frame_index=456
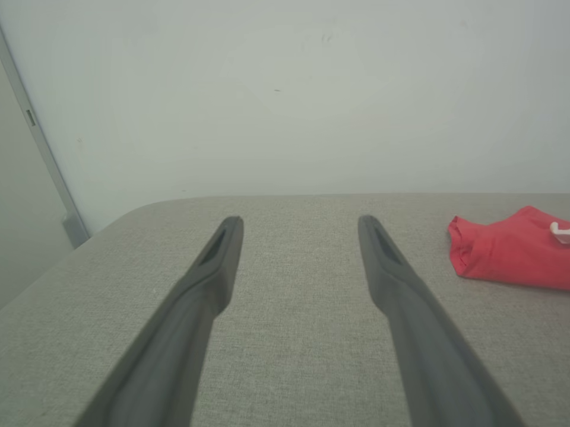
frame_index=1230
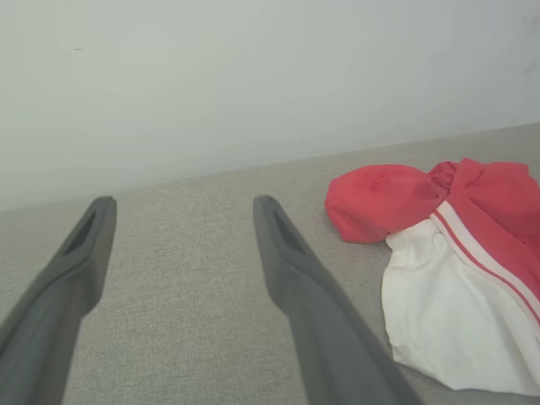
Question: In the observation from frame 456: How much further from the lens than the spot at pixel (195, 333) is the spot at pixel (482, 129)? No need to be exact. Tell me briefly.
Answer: 0.51m more distance.

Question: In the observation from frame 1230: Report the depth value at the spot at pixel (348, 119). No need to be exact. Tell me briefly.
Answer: The spot at pixel (348, 119) sits about 0.70m away.

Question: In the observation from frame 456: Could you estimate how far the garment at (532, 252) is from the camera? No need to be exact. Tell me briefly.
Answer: Maybe 0.25m.

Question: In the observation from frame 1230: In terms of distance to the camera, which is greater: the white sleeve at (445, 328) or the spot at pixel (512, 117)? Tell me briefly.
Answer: It's the spot at pixel (512, 117).

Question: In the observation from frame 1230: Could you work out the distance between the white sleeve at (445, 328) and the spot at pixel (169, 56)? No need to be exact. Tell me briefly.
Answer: They're about 0.49m apart.

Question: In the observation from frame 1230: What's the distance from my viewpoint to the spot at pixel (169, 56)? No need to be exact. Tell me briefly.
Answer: It's 0.52m away.

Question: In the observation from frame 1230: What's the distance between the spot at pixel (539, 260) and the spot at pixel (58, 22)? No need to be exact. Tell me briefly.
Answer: My estimate is 0.61m.

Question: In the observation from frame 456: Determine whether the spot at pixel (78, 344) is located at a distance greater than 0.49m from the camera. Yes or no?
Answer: No.

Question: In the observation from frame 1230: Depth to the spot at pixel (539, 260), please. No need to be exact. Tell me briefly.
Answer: 0.29m or so.

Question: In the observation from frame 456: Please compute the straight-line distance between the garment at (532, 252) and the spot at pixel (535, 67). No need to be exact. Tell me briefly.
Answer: Around 0.49m.

